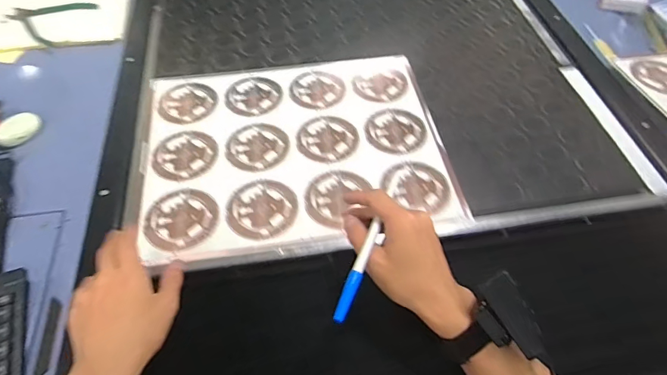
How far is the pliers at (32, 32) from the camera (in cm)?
77.7
